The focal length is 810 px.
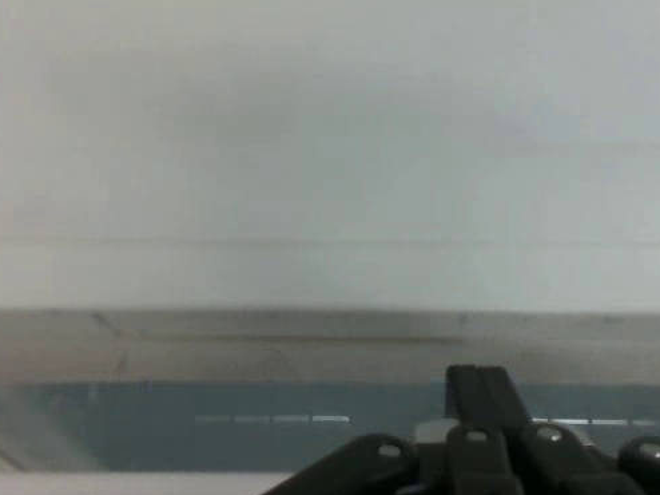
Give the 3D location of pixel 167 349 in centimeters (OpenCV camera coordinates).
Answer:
(-4.6, 2.9, 23.2)

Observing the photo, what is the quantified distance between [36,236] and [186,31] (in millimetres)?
83

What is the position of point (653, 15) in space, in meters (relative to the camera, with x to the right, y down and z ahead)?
(0.104, -0.074, 0.261)

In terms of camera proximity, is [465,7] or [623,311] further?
[465,7]

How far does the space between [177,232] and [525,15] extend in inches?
5.20

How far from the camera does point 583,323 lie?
220 mm

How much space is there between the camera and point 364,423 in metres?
0.49

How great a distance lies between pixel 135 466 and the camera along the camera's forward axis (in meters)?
0.47

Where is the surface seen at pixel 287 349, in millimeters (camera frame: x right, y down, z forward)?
(-12, 29, 231)

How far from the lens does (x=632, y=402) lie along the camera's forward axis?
0.48m

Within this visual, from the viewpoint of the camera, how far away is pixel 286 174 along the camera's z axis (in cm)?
23.9

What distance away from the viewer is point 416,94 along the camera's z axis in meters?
0.25

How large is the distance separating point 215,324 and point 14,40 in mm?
118

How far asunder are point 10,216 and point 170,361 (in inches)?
2.42

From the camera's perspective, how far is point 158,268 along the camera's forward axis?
225 millimetres

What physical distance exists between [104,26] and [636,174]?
0.564 feet

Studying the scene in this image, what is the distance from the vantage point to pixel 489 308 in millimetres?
217

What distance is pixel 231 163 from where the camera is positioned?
0.792 feet

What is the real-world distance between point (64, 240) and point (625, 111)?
0.555 feet
